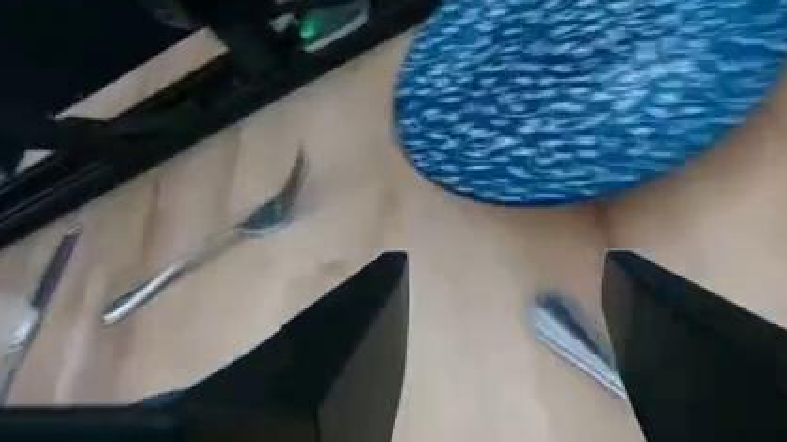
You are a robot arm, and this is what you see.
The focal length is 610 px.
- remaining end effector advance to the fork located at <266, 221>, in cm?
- That'd be 25.3 cm.
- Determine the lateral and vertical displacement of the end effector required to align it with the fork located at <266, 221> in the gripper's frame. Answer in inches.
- It's 5.0 in left and 4.3 in down.
